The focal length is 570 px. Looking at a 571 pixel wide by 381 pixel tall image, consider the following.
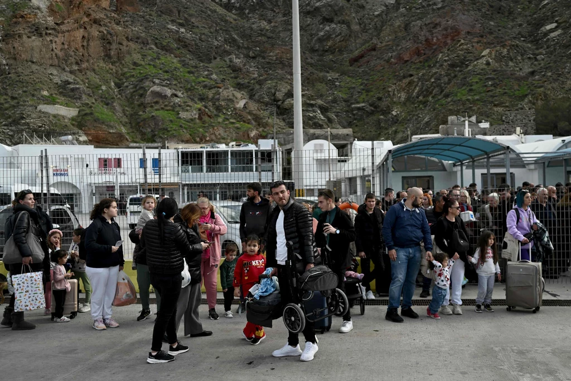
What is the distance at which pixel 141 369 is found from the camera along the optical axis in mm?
5789

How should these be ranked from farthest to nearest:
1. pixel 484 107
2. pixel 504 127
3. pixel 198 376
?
pixel 484 107
pixel 504 127
pixel 198 376

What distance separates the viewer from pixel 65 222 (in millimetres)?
11352

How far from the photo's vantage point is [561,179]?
21.1m

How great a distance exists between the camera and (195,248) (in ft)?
20.2

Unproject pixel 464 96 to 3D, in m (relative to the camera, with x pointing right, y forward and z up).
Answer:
(22.80, 72.94, 11.92)

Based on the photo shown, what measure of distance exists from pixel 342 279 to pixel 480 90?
7281 cm

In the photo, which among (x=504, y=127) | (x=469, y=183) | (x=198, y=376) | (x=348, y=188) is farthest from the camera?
(x=504, y=127)

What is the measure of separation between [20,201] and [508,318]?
6.70m

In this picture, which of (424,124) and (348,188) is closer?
(348,188)

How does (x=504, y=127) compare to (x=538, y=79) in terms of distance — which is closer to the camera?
(x=504, y=127)

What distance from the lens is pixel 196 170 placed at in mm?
11750

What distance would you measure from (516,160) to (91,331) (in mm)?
17878

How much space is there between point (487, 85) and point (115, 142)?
48272mm

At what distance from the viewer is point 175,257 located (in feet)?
19.4

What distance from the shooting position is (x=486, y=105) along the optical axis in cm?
6912

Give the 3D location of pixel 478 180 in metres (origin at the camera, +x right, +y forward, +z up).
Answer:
(8.09, 23.94, 0.41)

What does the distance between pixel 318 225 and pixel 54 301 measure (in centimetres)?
404

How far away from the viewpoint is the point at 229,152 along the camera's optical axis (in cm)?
1493

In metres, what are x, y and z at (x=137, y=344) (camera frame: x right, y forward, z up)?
(-1.75, 6.74, -1.82)

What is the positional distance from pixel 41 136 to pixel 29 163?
200 feet

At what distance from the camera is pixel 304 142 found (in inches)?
2304

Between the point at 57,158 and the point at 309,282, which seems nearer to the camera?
the point at 309,282
